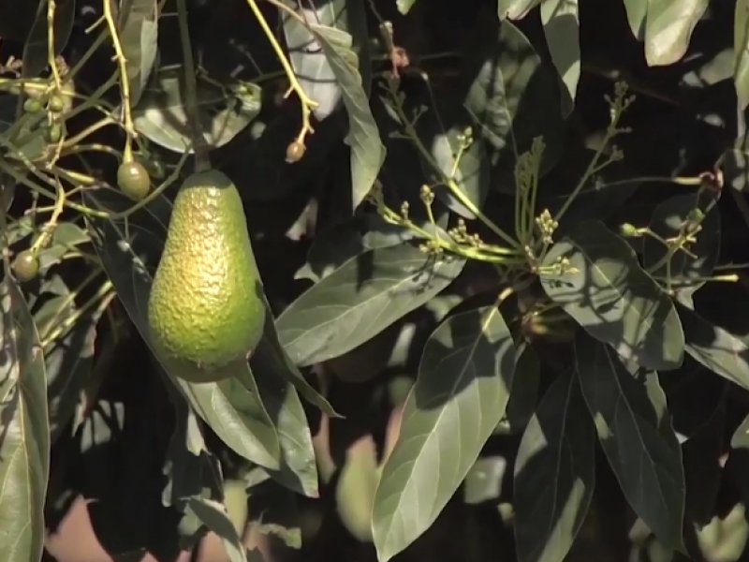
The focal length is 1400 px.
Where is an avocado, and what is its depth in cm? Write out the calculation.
Position in the image: (206, 284)
Edge pixels: (202, 381), (210, 171)
Apparent span = sqrt((210 - 202)^2 + (381 - 171)^2) = 210 px
Physical span ≈ 10.7 cm
Depth = focal length * physical span / apparent span = 1400 * 10.7 / 210 = 71.3 cm
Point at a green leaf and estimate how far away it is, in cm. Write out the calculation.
Position in the image: (134, 288)
Edge pixels: (96, 191), (271, 468)
Apparent span = sqrt((271 - 96)^2 + (468 - 191)^2) = 328 px
Physical span ≈ 19.4 cm
Depth = focal length * physical span / apparent span = 1400 * 19.4 / 328 = 82.8 cm
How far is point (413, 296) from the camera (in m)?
0.85
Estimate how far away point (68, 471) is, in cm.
102.1
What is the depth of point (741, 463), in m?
0.92
